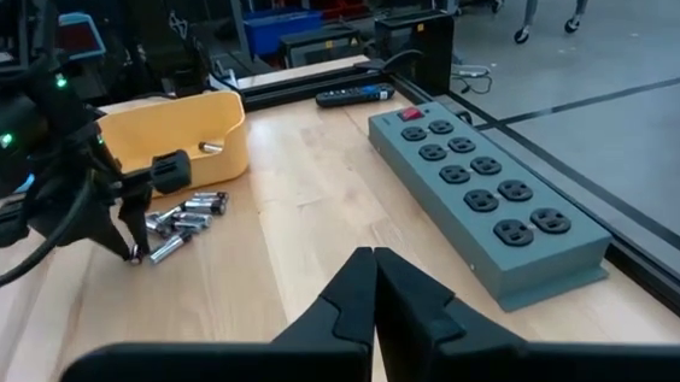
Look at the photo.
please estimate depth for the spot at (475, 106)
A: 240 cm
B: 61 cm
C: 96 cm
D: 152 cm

A

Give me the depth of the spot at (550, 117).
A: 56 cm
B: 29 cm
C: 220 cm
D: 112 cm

C

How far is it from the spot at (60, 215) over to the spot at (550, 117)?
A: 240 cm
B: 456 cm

A

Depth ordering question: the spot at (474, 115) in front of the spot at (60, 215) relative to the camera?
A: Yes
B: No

B

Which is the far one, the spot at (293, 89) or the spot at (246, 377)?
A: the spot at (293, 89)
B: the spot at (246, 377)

A

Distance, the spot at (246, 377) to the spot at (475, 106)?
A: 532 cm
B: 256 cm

B

